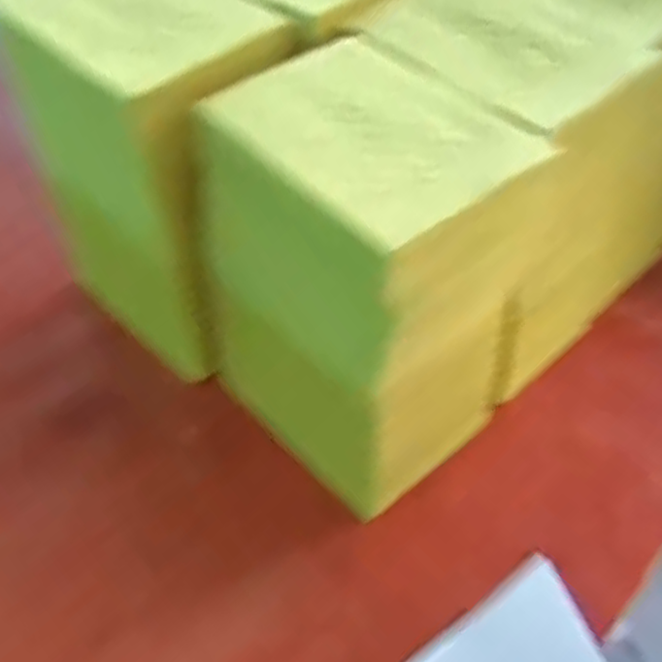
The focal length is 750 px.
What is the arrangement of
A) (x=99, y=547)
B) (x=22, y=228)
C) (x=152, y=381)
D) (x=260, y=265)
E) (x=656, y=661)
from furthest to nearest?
(x=656, y=661)
(x=22, y=228)
(x=152, y=381)
(x=99, y=547)
(x=260, y=265)

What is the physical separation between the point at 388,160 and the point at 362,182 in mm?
19

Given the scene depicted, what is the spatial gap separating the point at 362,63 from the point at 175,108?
10.7 cm

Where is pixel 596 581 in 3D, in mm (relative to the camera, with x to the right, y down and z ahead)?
(176, 166, 495)

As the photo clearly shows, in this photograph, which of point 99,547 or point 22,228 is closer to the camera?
point 99,547

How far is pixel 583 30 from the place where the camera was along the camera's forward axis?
456 mm

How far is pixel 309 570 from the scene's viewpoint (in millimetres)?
456

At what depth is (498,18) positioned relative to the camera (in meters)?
0.460

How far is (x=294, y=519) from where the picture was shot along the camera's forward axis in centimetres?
47.1

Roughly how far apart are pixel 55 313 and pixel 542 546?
0.401 m

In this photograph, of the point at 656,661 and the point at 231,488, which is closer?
the point at 231,488

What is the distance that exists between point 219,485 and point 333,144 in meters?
0.238

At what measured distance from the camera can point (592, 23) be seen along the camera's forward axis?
0.454 meters

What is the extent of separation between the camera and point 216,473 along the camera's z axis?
1.635 ft

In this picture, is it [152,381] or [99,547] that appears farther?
[152,381]

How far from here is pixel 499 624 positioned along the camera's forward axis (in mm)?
280

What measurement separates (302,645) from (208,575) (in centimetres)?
7.3

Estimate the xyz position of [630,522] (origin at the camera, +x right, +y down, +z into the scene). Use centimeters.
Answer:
(20.7, 13.2, 51.7)

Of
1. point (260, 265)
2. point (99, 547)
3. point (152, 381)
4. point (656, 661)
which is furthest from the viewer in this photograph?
point (656, 661)

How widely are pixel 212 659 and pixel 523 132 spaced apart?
1.123 feet

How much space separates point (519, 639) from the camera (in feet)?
0.936

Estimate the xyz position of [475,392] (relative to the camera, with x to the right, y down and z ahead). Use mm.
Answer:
(96, 41, 500)

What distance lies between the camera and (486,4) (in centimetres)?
46.5
